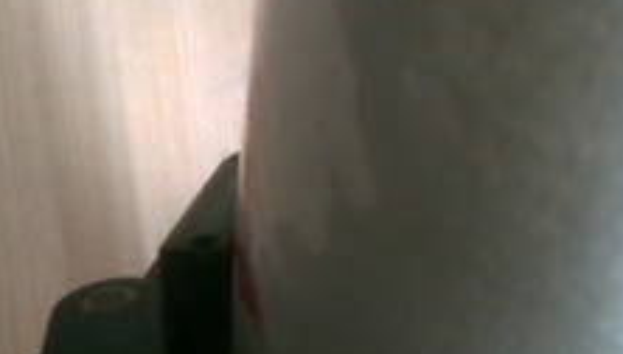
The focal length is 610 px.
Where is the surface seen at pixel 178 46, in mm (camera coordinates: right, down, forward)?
(-38, -38, 180)

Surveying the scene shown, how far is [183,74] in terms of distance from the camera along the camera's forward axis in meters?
0.18

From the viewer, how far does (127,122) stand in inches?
6.51

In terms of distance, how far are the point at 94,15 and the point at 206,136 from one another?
0.151ft

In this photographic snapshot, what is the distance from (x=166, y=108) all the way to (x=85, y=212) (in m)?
0.04

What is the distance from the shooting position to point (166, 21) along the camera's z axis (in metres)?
0.18

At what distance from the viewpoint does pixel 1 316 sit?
13.9cm

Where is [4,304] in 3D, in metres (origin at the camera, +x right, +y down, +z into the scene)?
(-0.064, 0.027, 0.139)

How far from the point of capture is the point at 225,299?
8.1cm

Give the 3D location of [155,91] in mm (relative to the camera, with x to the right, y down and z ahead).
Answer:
(-42, -24, 173)

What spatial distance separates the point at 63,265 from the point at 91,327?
0.09 m

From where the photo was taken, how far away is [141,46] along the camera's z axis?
170 mm

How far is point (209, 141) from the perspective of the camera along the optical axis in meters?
0.19

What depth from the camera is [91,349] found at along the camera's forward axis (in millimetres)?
68

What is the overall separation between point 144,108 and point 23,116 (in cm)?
3.2

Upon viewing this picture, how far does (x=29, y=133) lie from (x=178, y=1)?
60 millimetres

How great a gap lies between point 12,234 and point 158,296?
3.11 inches

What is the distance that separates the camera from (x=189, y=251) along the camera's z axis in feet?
0.27
